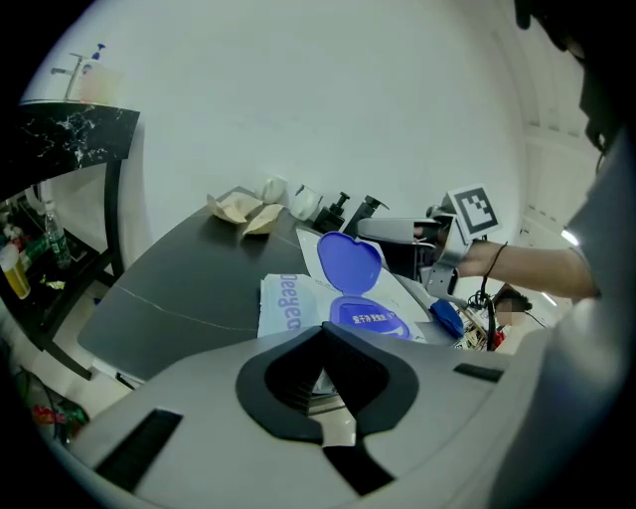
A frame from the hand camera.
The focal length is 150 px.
Question: Please determine how far apart point column 221, row 225 and point column 252, row 200 are. I need it in centimeters. Reply in plain English.
Answer: Taking depth into account, point column 221, row 225 and point column 252, row 200 are 11.2 centimeters apart.

Question: Please tell me the depth of the lid near column 348, row 259 as seen from the camera. I need it in centimeters. Reply in plain English.
Answer: The image puts the lid near column 348, row 259 at a depth of 19.9 centimeters.

